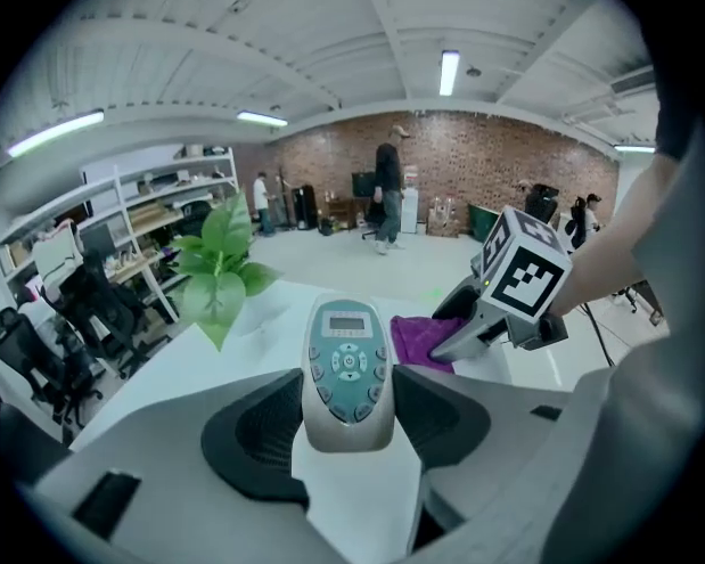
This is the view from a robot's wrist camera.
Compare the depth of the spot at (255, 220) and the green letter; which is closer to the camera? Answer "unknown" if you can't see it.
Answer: unknown
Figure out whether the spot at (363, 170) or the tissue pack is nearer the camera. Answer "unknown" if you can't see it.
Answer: unknown
Locate the cloth with one point. Answer "unknown" if you can't see it.
Answer: (415, 338)
Locate the blue-green button panel with one point. Answer "unknown" if you can't see it.
Answer: (349, 375)
